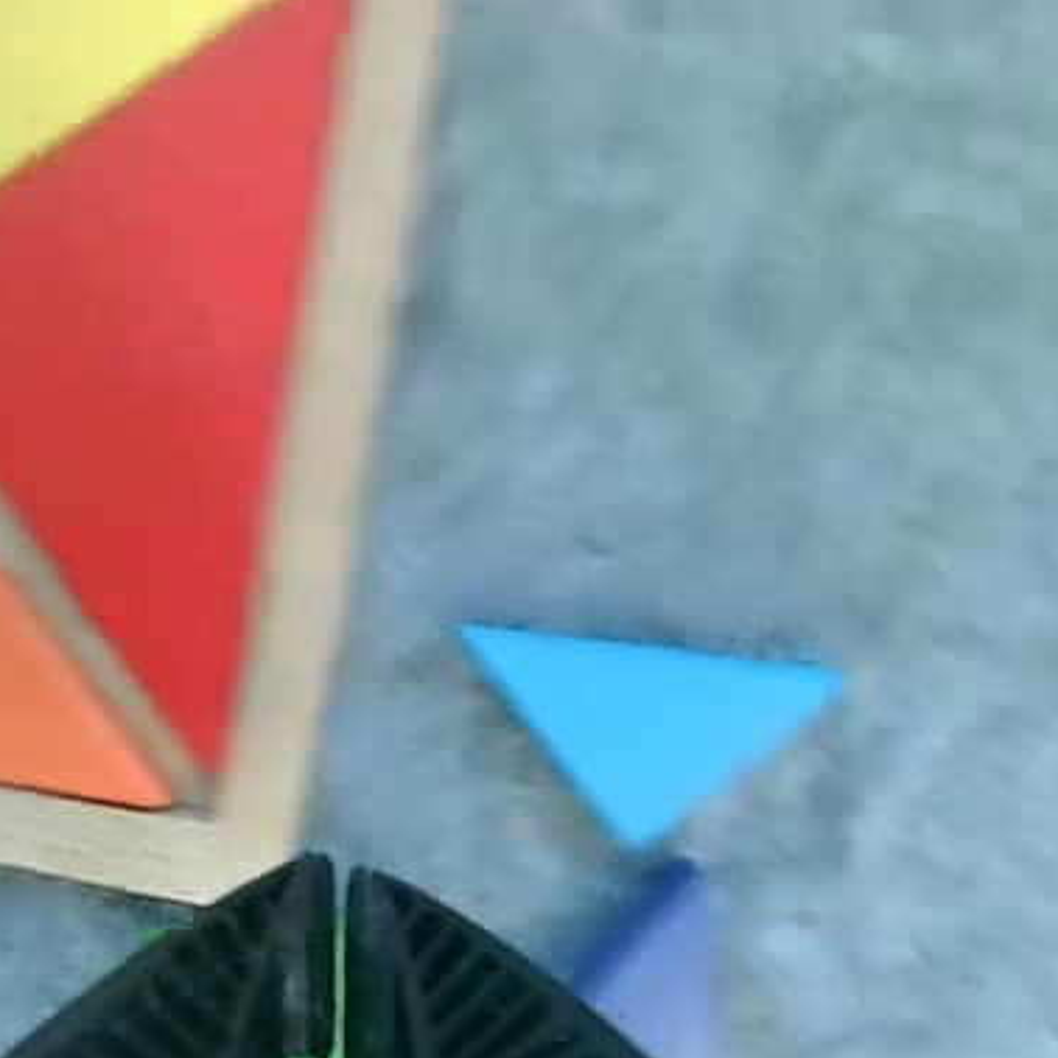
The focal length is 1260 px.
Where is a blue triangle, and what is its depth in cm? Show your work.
Pixel: (653, 729)
Endpoints: (631, 844), (654, 646)
Size in pixels = √((654 - 631)² + (844 - 646)²) = 199 px
Real size ≈ 2.4 cm
Distance from the camera = focal length × real size / size in pixels = 1260 × 2.4 / 199 = 15.2 cm
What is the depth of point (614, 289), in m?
0.155
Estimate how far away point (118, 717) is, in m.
0.150
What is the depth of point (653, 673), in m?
0.151
